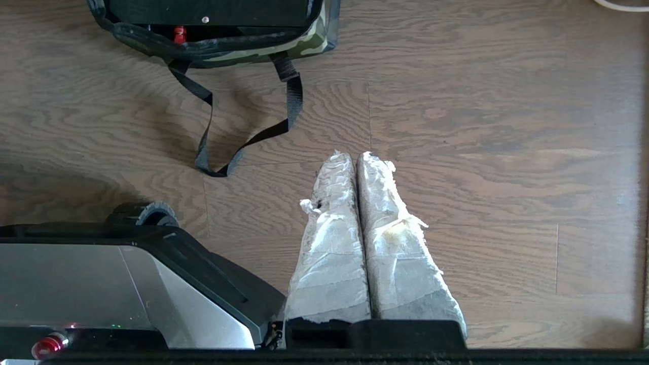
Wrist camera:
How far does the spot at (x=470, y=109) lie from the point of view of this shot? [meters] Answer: 0.538 meters.
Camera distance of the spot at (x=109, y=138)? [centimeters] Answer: 58.0 centimeters.
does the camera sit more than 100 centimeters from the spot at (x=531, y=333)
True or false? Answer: False.
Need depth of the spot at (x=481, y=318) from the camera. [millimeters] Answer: 598 millimeters.
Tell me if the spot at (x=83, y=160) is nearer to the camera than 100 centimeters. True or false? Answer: True.
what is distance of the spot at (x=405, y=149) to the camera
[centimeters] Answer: 55.3 centimeters.
